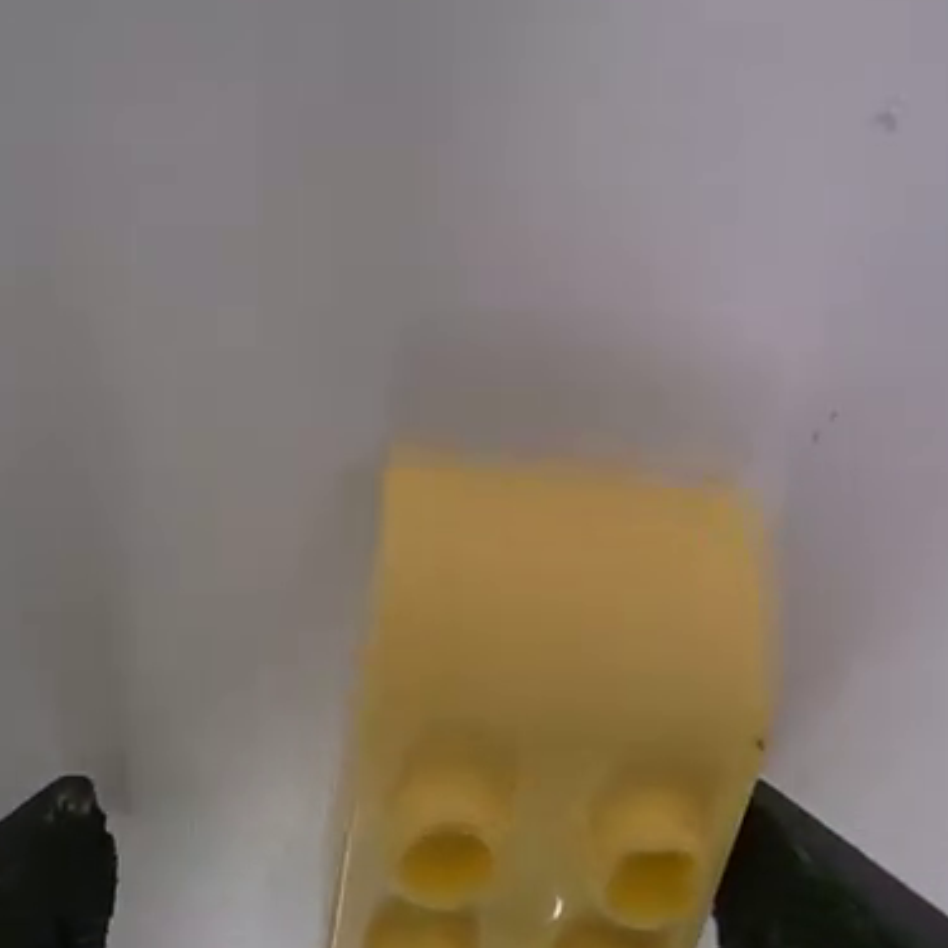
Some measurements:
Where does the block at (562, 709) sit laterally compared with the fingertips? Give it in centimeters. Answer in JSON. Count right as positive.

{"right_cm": 1}

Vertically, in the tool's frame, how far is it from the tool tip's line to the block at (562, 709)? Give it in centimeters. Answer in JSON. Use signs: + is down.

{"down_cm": -3}

